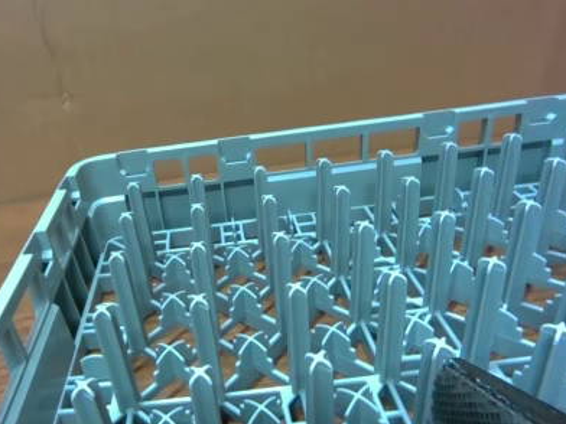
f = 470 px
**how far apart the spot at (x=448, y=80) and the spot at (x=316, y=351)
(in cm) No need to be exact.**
42 cm

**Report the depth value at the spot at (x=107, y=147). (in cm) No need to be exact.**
57 cm

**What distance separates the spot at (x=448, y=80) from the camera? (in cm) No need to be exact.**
61 cm

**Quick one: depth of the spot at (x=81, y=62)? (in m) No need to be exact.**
0.52 m

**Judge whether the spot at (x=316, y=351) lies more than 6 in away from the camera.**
Yes

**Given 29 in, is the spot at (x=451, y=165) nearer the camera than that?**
Yes

